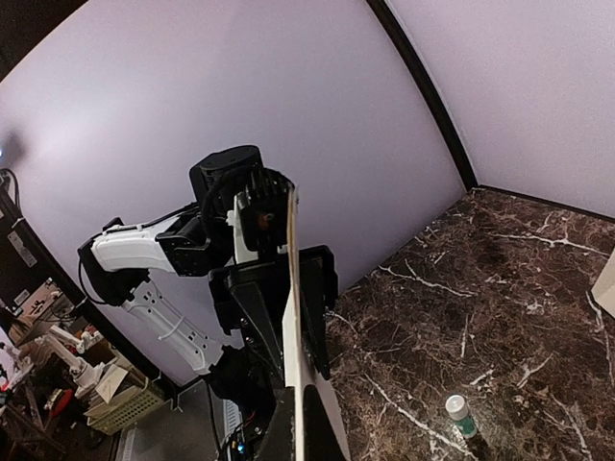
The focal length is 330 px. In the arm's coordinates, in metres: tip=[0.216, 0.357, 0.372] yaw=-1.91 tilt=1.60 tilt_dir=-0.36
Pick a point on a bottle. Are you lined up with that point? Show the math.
Bottle: at (457, 408)
Going straight down, the gripper lands: below the image
Gap right in the image ≈ 0.039 m
Gap up in the image ≈ 0.132 m
Image right, in the arm's axes = (cos(yaw), sin(yaw)) = (cos(-1.91), sin(-1.91)) = (-0.333, -0.943)
Image up, in the arm's axes = (-sin(yaw), cos(yaw)) = (0.943, -0.333)
Move = gap right × image right + gap up × image up = 0.039 × (-0.333, -0.943) + 0.132 × (0.943, -0.333) = (0.111, -0.081) m
Target = tip + move = (0.216, 0.357) + (0.111, -0.081) = (0.327, 0.276) m
Distance to move = √(0.111² + (-0.081)²) = 0.137 m
Lined up (within 0.02 m)? 0.137 ≥ 0.02, so no
